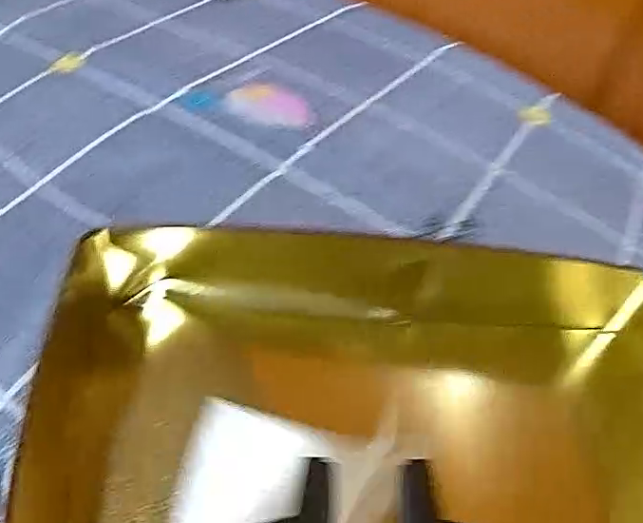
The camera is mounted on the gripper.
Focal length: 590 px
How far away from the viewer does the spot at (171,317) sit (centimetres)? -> 26.3 cm
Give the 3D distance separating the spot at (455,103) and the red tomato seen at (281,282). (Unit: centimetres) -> Not in frame
